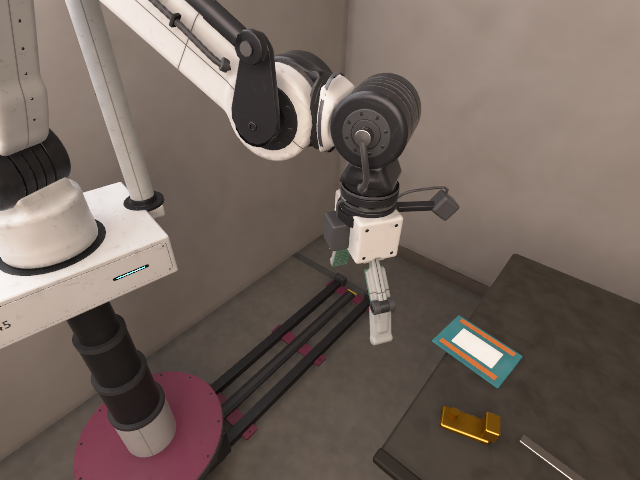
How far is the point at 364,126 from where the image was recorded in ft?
1.095

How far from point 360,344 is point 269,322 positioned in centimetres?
49.1

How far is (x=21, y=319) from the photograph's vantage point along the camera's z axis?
0.673 meters

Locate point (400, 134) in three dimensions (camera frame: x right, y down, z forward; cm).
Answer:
(7.0, -9.1, 32.8)

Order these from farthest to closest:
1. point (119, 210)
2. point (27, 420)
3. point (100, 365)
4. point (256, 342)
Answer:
point (256, 342), point (27, 420), point (100, 365), point (119, 210)

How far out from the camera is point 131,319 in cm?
165.5

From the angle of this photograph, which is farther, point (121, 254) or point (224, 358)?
point (224, 358)

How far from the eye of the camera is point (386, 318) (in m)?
0.439

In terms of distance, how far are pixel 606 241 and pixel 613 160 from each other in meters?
0.365

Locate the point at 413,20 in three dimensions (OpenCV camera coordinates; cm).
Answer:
(43.1, -101.1, 174.4)

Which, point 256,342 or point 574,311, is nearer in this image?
point 574,311

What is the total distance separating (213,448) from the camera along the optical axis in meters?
1.250

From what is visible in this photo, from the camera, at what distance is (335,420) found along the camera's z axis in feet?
5.235

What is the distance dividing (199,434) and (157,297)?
675mm

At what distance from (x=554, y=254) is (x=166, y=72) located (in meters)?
1.861

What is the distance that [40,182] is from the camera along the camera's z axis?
0.650 meters

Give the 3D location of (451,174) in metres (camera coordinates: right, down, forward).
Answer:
(0.686, -0.342, 1.975)

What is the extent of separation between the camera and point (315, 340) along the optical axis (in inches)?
75.61

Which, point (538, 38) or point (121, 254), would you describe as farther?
point (538, 38)

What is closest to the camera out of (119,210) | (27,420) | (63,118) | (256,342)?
(119,210)

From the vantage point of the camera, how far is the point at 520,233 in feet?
6.175

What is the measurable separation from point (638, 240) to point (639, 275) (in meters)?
0.169

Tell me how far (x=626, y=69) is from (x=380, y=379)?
1.549m
